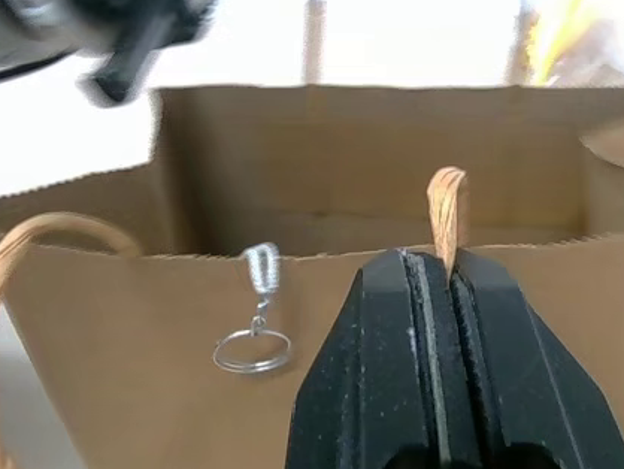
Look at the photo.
Prompt: Let me know whether pixel (379, 384) is farther from the camera than 3.5 cm. (Y/N)
Response: Y

Prompt: Estimate how far from the lens pixel (384, 280) is. (in cm)
Response: ~7.8 cm

Prompt: how far pixel (379, 384) from pixel (51, 5)
(in cm)
Response: ~15.8 cm

Prompt: distance camera pixel (535, 338)
(in cm)
Response: ~6.7 cm

Prompt: How distant is pixel (481, 354) from pixel (384, 280)? (in cm)
Response: ~1.8 cm

